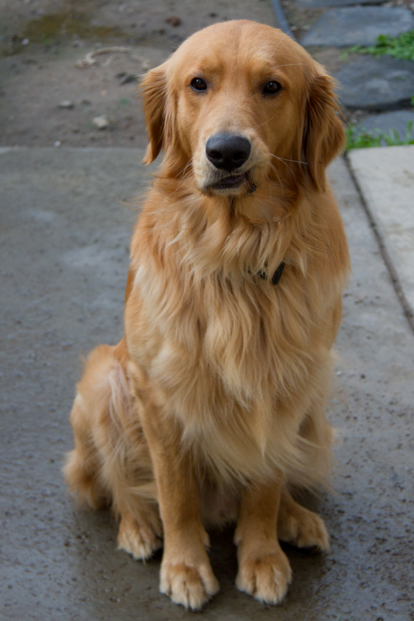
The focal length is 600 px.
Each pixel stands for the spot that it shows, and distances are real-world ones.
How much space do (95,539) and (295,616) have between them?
763mm

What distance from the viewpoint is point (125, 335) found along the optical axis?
6.68ft

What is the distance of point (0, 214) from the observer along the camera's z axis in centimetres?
388

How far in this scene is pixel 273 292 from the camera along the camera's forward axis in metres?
1.83

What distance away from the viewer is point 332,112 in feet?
6.28

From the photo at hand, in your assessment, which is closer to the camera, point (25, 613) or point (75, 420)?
point (25, 613)

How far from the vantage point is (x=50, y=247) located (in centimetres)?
365

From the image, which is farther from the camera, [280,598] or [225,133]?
[280,598]

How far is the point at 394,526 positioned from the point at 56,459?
4.45 ft

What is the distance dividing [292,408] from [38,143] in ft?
11.8

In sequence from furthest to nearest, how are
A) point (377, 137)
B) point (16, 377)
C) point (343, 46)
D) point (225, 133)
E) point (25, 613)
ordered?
point (343, 46), point (377, 137), point (16, 377), point (25, 613), point (225, 133)

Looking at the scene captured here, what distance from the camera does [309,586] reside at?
79.6 inches

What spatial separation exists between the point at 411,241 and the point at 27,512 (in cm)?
252

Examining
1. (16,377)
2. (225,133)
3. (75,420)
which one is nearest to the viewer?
(225,133)

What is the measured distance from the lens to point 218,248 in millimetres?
1814

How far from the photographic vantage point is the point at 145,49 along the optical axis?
237 inches

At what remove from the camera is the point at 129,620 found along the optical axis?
1896 millimetres

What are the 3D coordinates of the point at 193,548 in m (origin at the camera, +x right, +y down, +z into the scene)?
(-0.05, 0.81, 2.02)

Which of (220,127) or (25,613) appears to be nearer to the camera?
(220,127)

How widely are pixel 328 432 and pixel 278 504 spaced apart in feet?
1.07

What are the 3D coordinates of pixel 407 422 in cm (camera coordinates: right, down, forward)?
(87, 48, 259)

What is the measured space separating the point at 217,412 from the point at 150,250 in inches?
21.8

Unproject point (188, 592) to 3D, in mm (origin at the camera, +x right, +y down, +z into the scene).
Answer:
(-59, 918, 1943)
